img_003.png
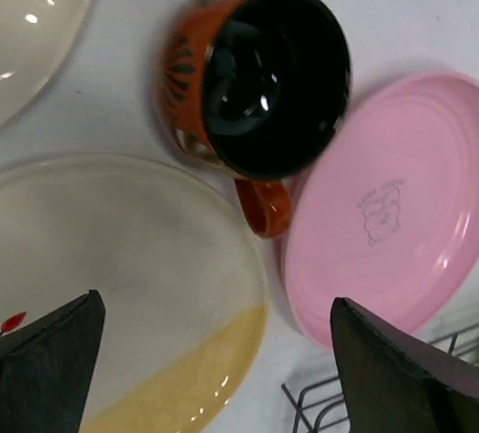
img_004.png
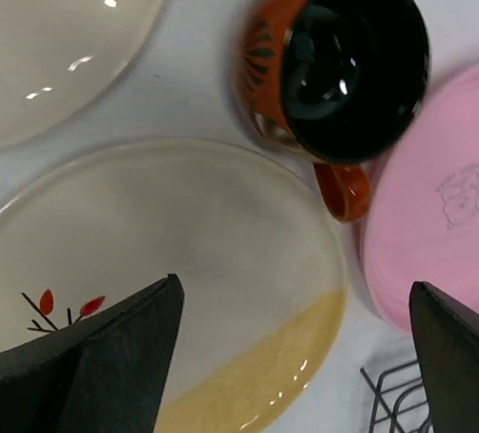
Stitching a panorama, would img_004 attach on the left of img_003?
yes
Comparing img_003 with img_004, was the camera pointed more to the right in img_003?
yes
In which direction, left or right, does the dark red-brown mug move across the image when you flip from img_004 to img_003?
left
